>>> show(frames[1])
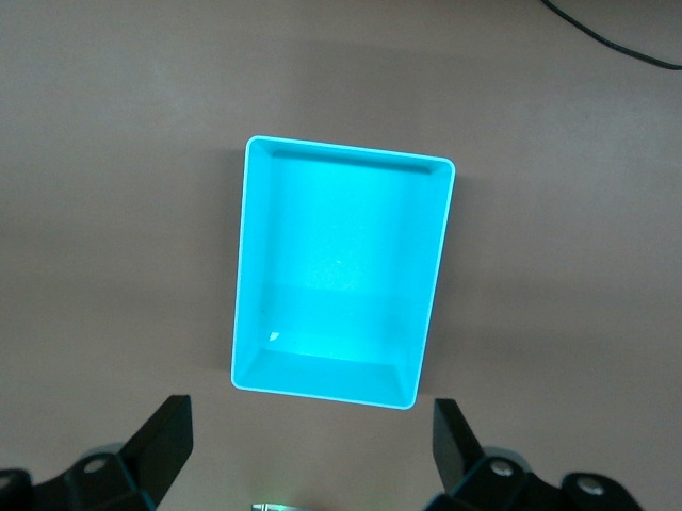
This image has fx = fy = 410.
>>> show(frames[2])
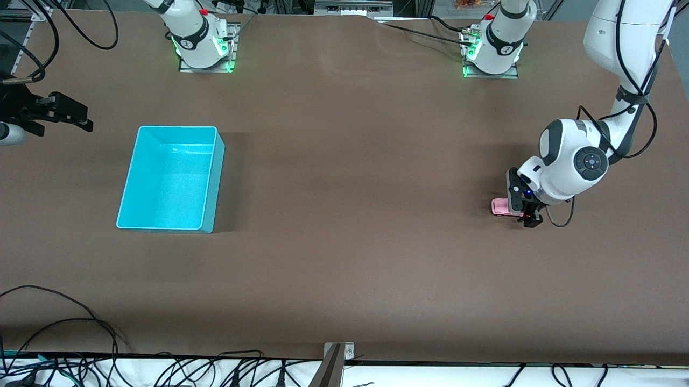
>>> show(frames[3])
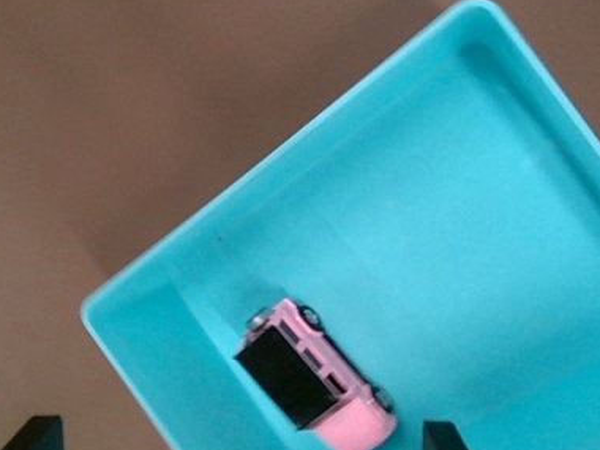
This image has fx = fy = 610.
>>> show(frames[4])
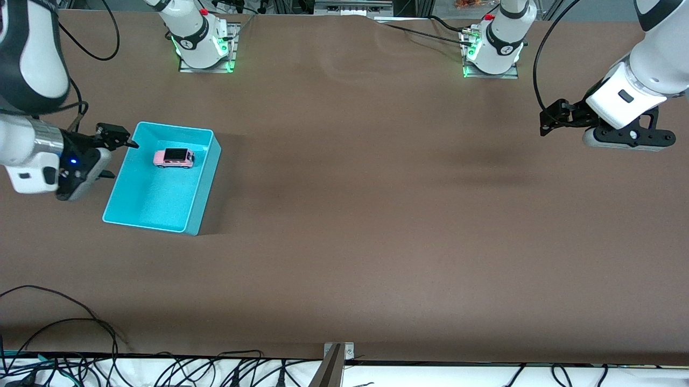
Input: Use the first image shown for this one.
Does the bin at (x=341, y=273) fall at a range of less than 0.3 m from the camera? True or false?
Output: false
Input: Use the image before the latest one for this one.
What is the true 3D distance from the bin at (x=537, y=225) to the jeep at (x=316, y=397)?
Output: approx 0.186 m
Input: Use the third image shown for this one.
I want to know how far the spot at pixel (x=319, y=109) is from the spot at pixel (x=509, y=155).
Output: Best guess: 0.132 m.
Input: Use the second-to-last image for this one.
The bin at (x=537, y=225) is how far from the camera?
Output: The depth is 0.402 m.
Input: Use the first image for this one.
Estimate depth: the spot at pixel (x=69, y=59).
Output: Close to 0.553 m.
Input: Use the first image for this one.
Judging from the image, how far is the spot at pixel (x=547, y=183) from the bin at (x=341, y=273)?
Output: Looks like 0.310 m.
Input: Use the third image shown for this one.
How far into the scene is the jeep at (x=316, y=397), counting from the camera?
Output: 0.415 m, roughly.
